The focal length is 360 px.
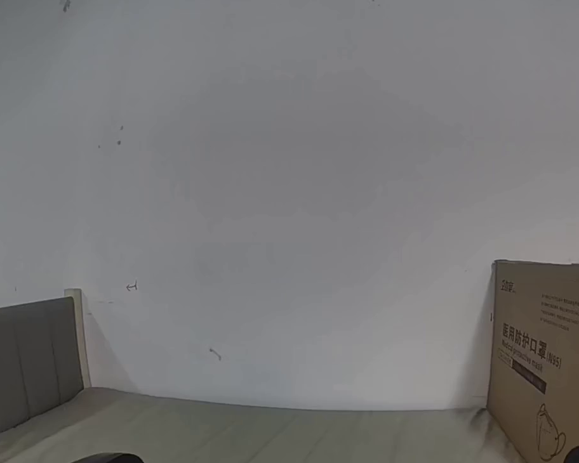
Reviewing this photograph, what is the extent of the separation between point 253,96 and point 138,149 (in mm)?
470

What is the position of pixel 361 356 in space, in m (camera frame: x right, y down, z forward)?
(0.224, 0.397, 1.080)

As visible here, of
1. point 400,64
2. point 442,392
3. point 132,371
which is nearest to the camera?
point 442,392

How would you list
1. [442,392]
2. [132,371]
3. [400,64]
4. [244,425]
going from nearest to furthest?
[244,425]
[442,392]
[400,64]
[132,371]

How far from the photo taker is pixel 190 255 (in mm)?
1220

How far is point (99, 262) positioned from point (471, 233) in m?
1.337

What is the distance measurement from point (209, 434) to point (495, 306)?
3.121 feet

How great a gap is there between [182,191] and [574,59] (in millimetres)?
1529

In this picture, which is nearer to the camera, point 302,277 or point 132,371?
point 302,277

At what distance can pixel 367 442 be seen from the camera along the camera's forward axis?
2.697 ft

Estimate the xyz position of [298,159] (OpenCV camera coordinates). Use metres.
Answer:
(0.024, -0.235, 1.169)

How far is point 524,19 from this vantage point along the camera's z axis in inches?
40.77

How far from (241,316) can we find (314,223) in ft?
1.270

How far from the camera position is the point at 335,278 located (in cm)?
111.7

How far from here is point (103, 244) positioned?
1.296 meters

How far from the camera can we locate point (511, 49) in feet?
3.421

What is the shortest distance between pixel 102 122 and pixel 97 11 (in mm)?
652

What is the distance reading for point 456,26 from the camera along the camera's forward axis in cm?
109.2

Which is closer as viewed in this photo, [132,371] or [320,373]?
[320,373]

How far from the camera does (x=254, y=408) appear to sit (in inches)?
43.00

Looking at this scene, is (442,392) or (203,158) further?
(203,158)

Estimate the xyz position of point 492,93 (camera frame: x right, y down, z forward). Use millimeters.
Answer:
(662, -496, 1051)

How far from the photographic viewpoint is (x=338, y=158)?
1.143m
